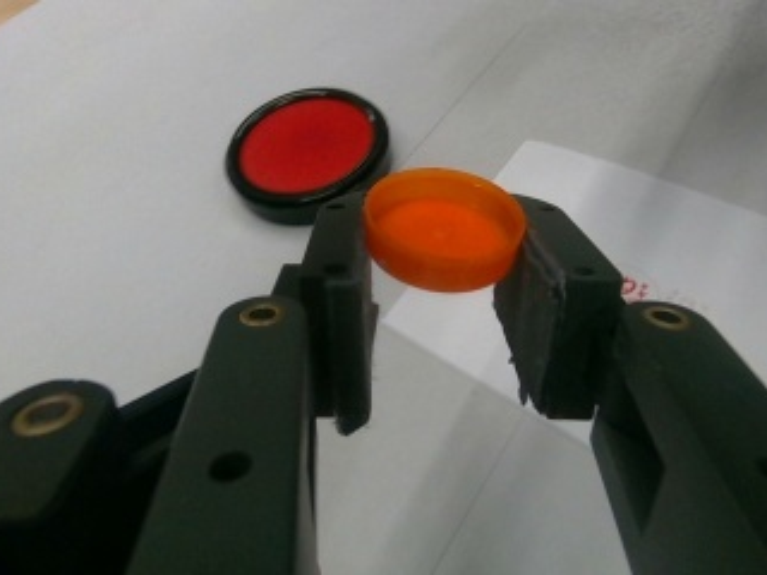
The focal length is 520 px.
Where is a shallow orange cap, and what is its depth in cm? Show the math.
Pixel: (444, 221)
Endpoints: (365, 230), (523, 230)
Apparent size = 523 - 365 = 158 px
Physical size ≈ 2.4 cm
Depth = focal length × physical size / apparent size = 520 × 2.4 / 158 = 7.9 cm
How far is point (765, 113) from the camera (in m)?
0.207
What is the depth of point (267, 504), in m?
0.042
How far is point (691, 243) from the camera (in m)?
0.180
